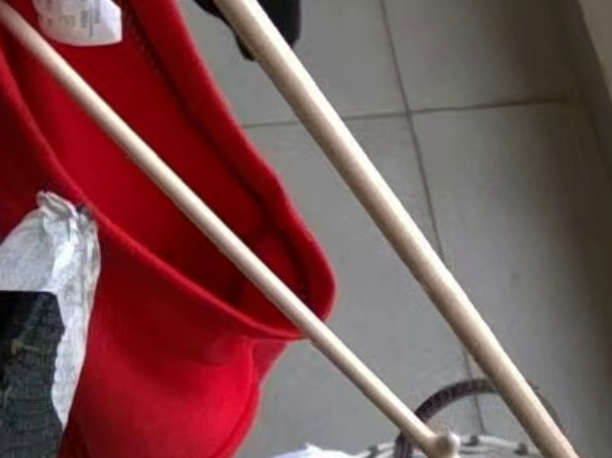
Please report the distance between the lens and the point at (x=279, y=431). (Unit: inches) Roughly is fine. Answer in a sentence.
The camera is separated from the point at (x=279, y=431) by 42 in.
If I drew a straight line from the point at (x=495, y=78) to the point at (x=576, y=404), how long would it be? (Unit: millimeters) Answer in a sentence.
Measured in 3D, the distance from the point at (x=495, y=78) to the point at (x=576, y=404) is 485 mm.
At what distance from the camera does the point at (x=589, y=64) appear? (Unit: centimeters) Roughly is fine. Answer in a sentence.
The distance from the camera to the point at (x=589, y=64) is 128 cm.
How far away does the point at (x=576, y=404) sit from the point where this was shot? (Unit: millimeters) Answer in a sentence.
The depth of the point at (x=576, y=404) is 1101 mm.
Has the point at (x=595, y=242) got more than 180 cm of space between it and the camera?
no
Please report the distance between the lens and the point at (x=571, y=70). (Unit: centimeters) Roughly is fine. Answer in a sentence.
Relative to the camera, the point at (x=571, y=70) sits at a depth of 134 cm.
